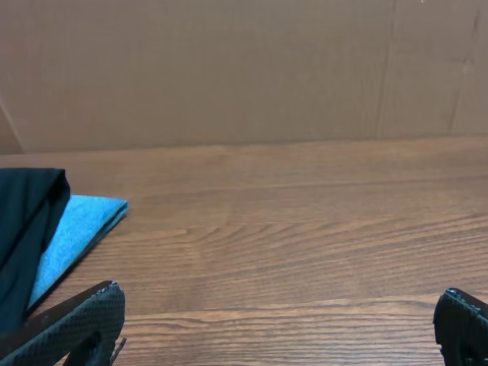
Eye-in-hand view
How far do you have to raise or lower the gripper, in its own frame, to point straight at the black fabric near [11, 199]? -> It's 0.086 m down in the gripper's frame.
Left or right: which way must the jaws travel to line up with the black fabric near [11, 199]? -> Pretty sure it's left.
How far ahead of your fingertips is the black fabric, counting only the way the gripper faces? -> The black fabric: 0.216 m.
